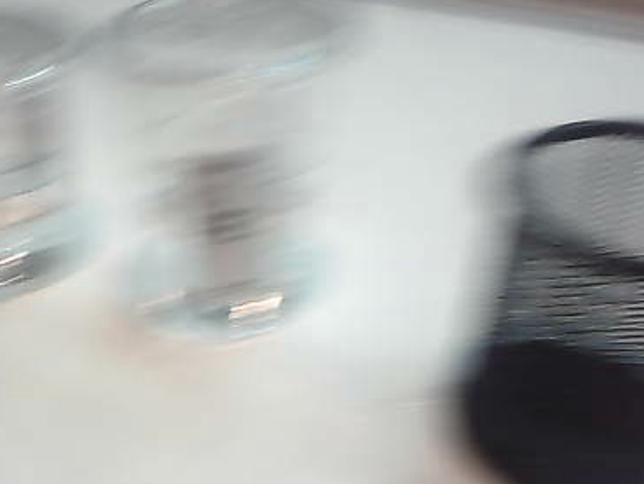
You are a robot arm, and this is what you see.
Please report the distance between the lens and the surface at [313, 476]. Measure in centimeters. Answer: 27.3 cm or so.
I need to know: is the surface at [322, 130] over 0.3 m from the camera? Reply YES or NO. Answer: YES.
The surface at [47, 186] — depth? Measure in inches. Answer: Close to 13.6 in.
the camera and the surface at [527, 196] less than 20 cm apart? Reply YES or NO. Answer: NO.
